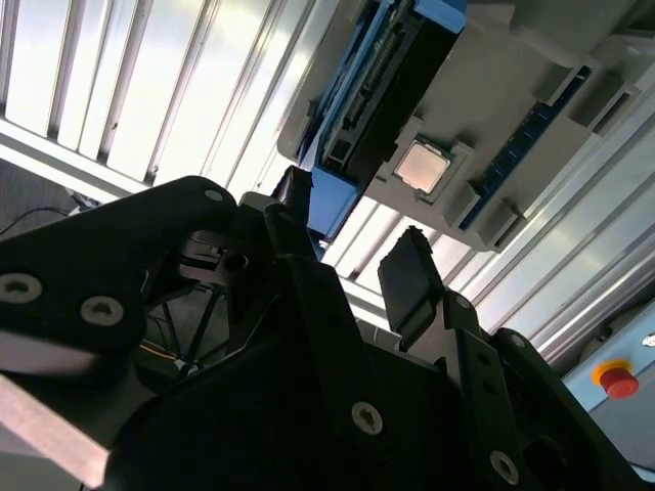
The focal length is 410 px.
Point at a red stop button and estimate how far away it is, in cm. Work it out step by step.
Pixel: (619, 383)
Edges: (612, 368), (626, 397)
Size in the image = sqrt((626 - 612)**2 + (397 - 368)**2) = 32 px
Actual size ~ 2.9 cm
Distance = focal length * actual size / size in the image = 410 * 2.9 / 32 = 37.2 cm
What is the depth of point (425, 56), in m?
0.143
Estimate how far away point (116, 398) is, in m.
0.063
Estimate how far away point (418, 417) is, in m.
0.078
